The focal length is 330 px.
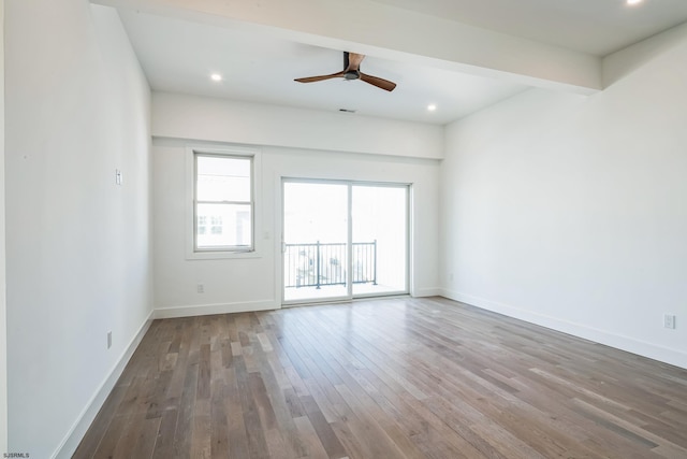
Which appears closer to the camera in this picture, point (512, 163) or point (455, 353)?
point (455, 353)

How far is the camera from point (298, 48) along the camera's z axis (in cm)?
336

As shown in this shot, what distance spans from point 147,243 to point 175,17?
9.30ft

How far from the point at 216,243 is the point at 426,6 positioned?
399cm

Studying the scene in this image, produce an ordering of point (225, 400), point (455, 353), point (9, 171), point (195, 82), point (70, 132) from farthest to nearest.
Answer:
1. point (195, 82)
2. point (455, 353)
3. point (225, 400)
4. point (70, 132)
5. point (9, 171)

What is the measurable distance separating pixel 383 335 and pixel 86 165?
3211mm

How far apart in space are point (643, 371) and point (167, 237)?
5.50 m

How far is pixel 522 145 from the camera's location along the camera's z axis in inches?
181

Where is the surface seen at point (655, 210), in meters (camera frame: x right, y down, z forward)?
(3.01, -0.19, 3.22)

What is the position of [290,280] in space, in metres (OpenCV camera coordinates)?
(-0.91, 0.87, 5.74)

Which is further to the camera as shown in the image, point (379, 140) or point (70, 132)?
point (379, 140)

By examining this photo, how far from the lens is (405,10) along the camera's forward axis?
280 centimetres

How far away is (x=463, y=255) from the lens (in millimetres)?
5680

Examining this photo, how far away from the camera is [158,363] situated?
3080 mm

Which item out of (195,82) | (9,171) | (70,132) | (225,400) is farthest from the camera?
(195,82)

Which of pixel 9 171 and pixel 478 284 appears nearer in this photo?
pixel 9 171

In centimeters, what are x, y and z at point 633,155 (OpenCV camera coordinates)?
(294, -75, 338)

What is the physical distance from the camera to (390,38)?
2764 millimetres

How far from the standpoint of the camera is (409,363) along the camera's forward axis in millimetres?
3090

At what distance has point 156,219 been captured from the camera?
4602 millimetres

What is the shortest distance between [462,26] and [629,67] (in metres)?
1.92

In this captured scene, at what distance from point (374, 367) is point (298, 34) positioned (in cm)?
284

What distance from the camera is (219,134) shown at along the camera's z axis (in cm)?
478
